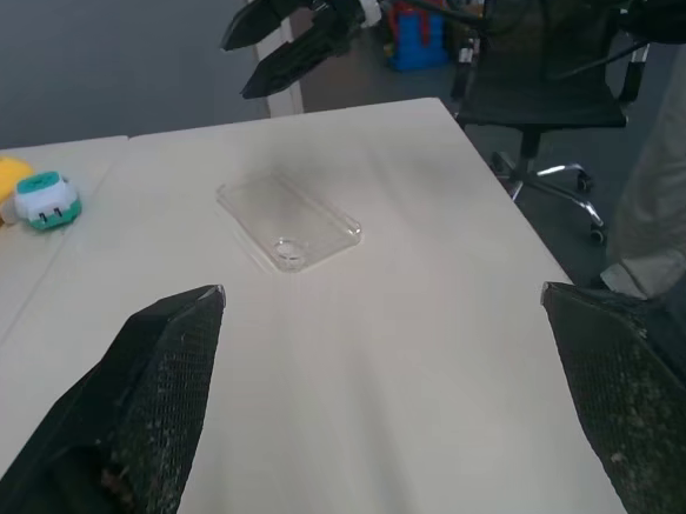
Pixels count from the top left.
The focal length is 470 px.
Do you see a person anywhere? Write 1 for yes and 0 for no.
1
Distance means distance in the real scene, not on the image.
Estimate the distance that separates point (121, 160) and point (677, 82).
1.009 meters or so.
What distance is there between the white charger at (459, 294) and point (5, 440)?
The camera can't see the white charger from here.
